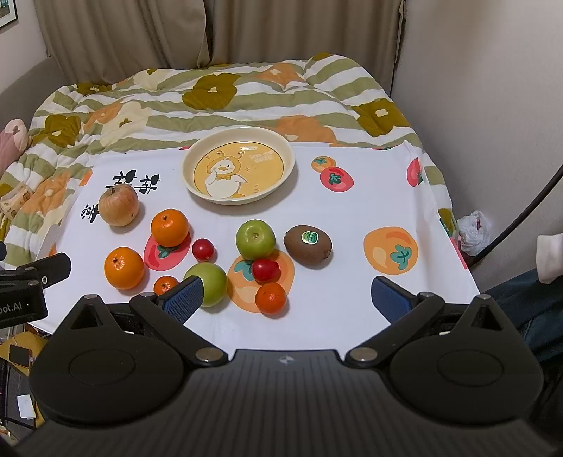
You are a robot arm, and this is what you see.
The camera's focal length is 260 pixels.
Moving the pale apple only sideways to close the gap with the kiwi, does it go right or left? right
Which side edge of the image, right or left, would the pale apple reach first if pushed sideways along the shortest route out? left
